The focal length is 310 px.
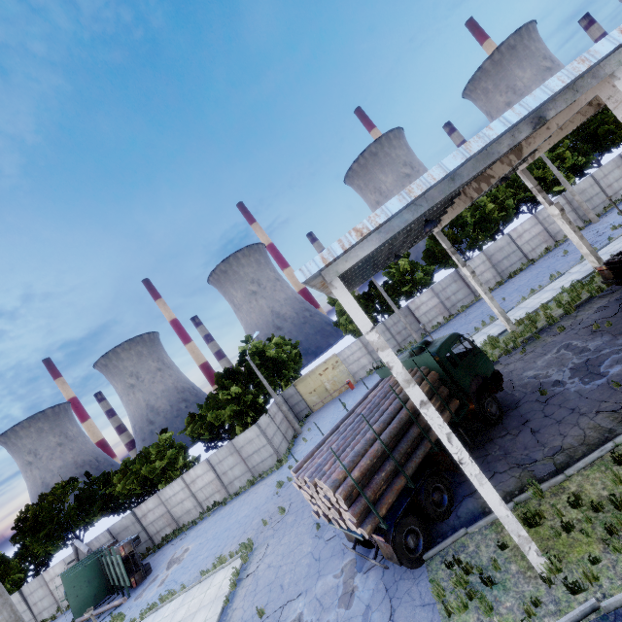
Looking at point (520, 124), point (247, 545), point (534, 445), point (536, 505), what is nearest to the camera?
point (520, 124)

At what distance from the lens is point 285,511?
1697 cm

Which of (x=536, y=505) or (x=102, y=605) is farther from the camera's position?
(x=102, y=605)

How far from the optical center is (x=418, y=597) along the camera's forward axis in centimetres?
796

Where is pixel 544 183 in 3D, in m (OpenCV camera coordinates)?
(24.83, -13.57, 33.03)

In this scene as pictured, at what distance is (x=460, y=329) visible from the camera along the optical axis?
26.2 metres

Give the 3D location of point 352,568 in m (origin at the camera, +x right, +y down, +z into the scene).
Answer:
(1.37, 8.50, 10.29)

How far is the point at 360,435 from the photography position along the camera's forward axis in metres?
9.71

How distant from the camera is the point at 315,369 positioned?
33.8 metres

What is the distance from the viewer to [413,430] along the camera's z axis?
990 centimetres

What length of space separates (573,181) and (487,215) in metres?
11.0

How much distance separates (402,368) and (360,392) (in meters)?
23.3

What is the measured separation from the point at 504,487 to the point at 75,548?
36.6m

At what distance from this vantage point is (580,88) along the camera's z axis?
611cm

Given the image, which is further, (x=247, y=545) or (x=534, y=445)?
(x=247, y=545)

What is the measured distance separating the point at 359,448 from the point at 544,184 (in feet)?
130

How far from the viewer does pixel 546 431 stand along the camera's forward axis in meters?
10.1

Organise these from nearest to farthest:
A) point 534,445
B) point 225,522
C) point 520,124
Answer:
point 520,124
point 534,445
point 225,522

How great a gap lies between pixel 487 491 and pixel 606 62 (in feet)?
29.3

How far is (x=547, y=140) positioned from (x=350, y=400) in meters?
22.8

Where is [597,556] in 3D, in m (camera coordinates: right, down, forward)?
(5.81, 4.98, 6.31)

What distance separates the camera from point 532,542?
6.58 m

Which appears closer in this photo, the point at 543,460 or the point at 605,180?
the point at 543,460
